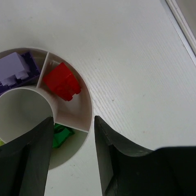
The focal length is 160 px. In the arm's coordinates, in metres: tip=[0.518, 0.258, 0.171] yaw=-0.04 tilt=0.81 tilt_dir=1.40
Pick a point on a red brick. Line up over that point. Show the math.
Red brick: at (63, 81)
Spot straight below the gripper: (66, 104)
Error right in the picture ≈ -0.008 m
Error up in the picture ≈ 0.037 m
Picture right, in the arm's axes = (cos(yaw), sin(yaw)) = (cos(-0.04), sin(-0.04)) = (0.999, -0.040)
Picture up, in the arm's axes = (-sin(yaw), cos(yaw)) = (0.040, 0.999)
Move = error right × picture right + error up × picture up = -0.008 × (0.999, -0.040) + 0.037 × (0.040, 0.999) = (-0.007, 0.037) m
New position = tip + move = (0.518, 0.258) + (-0.007, 0.037) = (0.511, 0.295) m
Distance to move = √((-0.007)² + 0.037²) = 0.038 m
Lined up already (within 0.02 m)? 0.038 ≥ 0.02, so no
